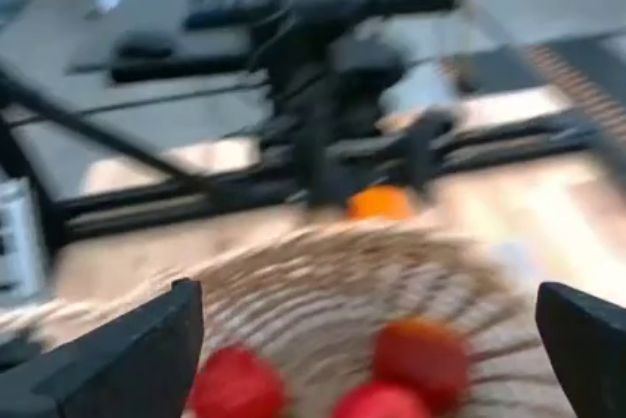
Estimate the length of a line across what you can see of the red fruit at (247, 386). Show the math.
Real span ≈ 6.9 cm
Opposite edges: (193, 408), (278, 374)
Span in pixels = √((278 − 193)² + (408 − 374)²) = 92 px
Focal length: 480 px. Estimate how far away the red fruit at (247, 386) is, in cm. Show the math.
Distance = focal length × real span / span in pixels = 480 × 6.9 / 92 = 36.0 cm
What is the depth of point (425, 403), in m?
0.369
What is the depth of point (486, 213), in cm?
59.9
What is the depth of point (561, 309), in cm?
9.8
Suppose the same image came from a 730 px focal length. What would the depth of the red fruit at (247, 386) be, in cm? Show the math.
Distance = focal length × real span / span in pixels = 730 × 6.9 / 92 = 54.8 cm
